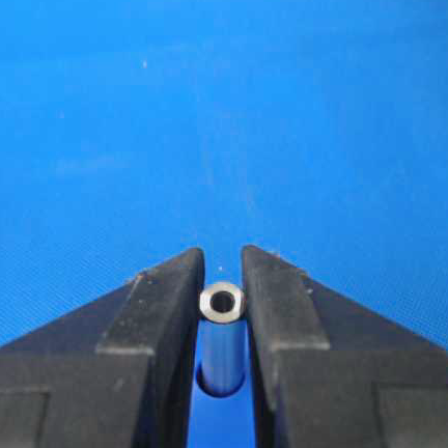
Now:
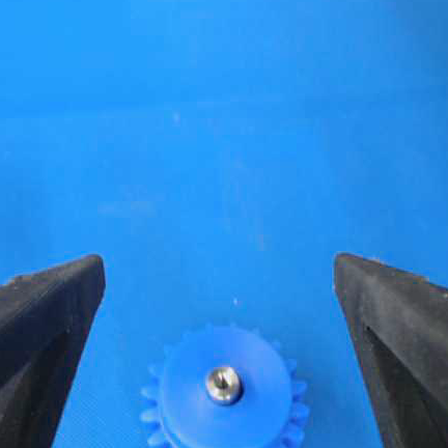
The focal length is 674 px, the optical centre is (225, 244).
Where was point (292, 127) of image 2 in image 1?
[283, 71]
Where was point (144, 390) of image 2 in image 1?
hidden
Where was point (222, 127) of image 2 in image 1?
[200, 73]
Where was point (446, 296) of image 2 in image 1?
on the gripper
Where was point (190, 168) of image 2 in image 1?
[163, 120]
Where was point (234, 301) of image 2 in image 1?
[221, 270]
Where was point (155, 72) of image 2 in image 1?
[120, 16]
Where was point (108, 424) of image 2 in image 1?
hidden
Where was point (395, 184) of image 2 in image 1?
[406, 130]
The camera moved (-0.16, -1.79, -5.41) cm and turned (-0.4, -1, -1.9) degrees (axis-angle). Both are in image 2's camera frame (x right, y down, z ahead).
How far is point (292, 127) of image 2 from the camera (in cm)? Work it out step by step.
Match in image 1: (283, 71)
Lens distortion: small
Without the rotation = (283, 71) rotated by (0.4, 1, 1.9) degrees = (301, 68)
Disparity in y = 68 − 127 = -59 px
Pixels from centre = 68 − 244 = -176 px
Depth = (focal length × move down − pixels from centre × move ahead) / disparity = (674 × (-1.79) − (-176) × (-5.41)) / (-59) = (-1206.46 − 952.16) / (-59) = -2158.62 / (-59) = 36.6 cm
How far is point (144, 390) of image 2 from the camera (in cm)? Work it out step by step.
Match in image 1: hidden, so can't triangulate
Estimated depth ≈ 26.2 cm
